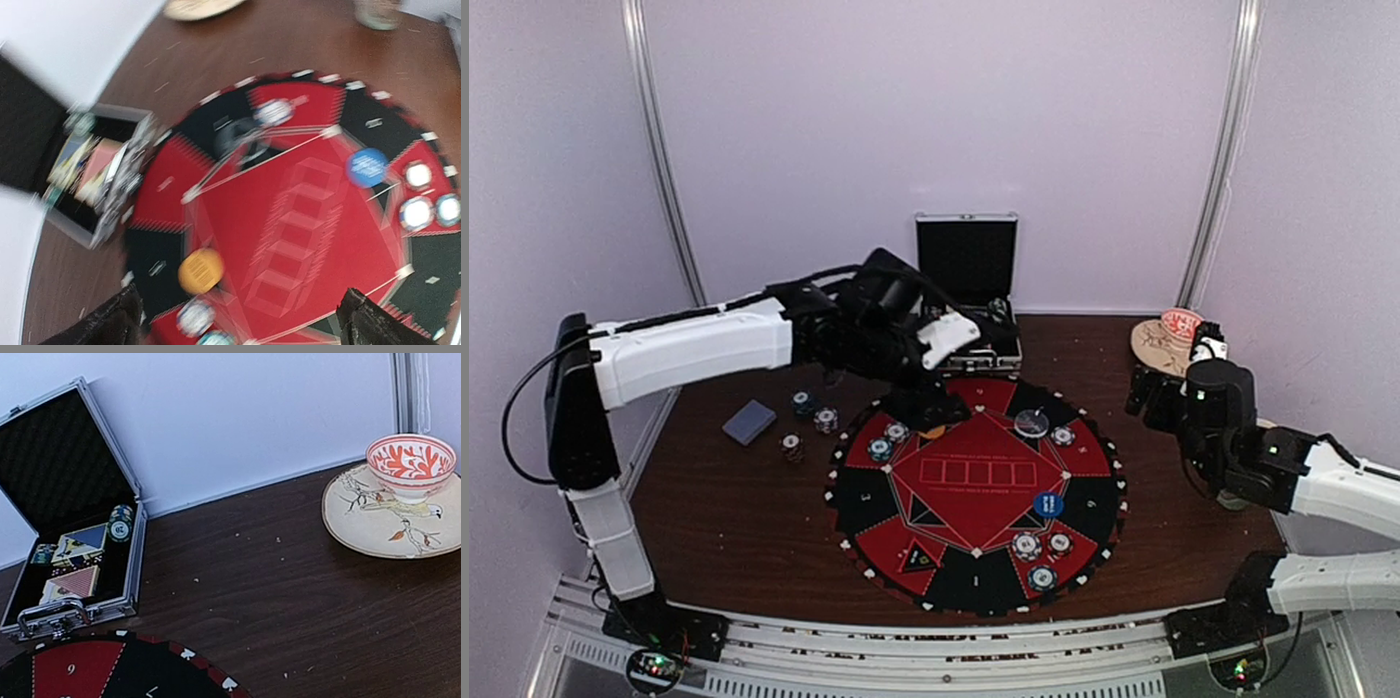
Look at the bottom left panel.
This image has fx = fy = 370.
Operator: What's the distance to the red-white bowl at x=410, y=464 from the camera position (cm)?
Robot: 45.0 cm
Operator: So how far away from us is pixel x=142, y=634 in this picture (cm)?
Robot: 39.2 cm
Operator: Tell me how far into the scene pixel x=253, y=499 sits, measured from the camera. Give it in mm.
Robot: 544 mm
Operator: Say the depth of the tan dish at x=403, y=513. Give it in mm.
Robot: 415 mm
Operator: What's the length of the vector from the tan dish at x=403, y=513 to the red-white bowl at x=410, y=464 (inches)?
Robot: 3.2 in
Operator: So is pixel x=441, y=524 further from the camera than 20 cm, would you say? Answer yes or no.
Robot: yes
